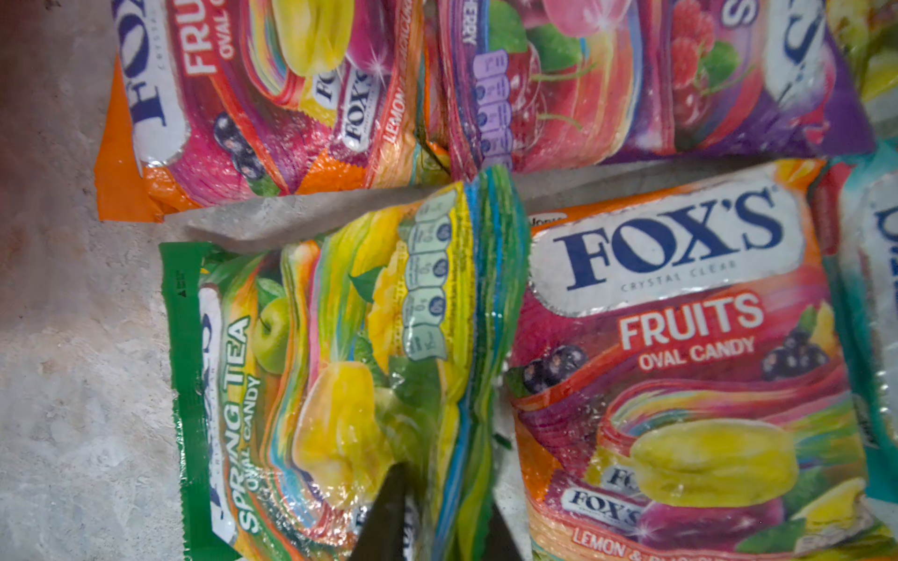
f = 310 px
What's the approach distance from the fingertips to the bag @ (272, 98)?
approximately 7.8cm
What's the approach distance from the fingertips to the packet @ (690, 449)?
approximately 1.2cm
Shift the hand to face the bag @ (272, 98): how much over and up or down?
5.9cm to the left and 9.8cm up
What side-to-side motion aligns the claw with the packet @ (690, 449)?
8.9cm to the right
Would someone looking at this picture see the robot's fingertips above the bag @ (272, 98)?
no
